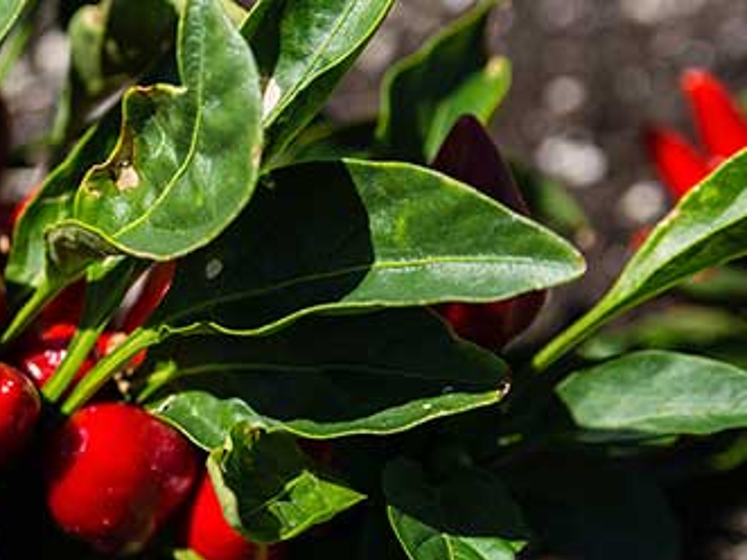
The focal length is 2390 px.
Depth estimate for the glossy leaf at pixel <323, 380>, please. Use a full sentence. From the lens, the glossy leaf at pixel <323, 380> is about 0.347 metres away.
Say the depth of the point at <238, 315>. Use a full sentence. The z-distance from the camera to the point at <238, 315> is 0.347 metres.
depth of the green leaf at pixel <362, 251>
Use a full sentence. As far as I can tell, the green leaf at pixel <362, 251> is 0.333 metres from the camera.
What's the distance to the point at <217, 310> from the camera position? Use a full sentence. From the lens, the point at <217, 310> is about 0.349 metres away.
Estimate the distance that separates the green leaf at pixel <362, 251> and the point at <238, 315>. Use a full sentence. The distance separating the green leaf at pixel <362, 251> and the point at <238, 315> is roughly 0.023 metres.
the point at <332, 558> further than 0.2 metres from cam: Yep
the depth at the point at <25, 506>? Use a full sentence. The distance from the camera to the point at <25, 506> comes out to 0.381 metres.
